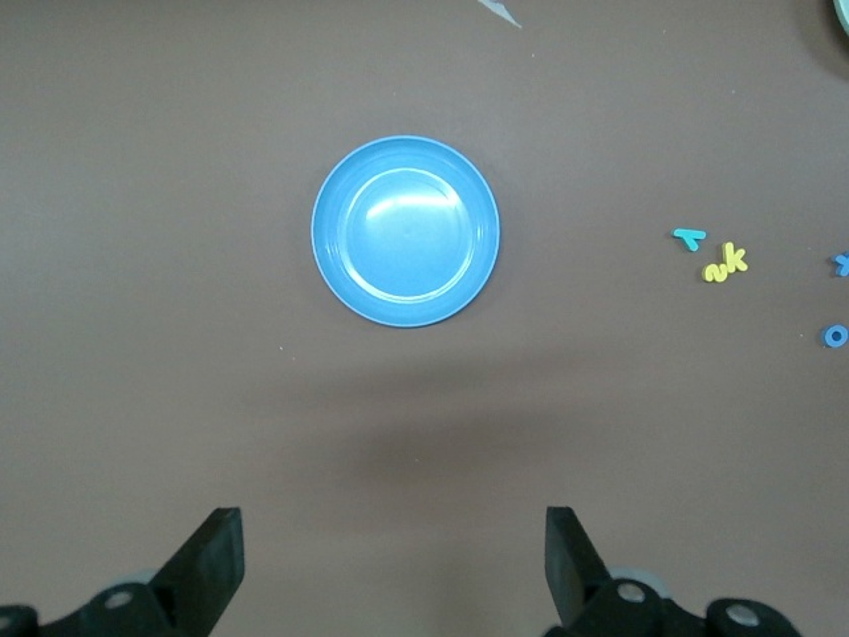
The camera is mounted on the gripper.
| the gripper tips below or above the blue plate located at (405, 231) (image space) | below |
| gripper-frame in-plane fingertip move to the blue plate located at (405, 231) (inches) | left by 0.6, then up by 5.0 |
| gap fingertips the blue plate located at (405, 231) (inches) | 16.6 |
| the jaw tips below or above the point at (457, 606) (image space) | above |
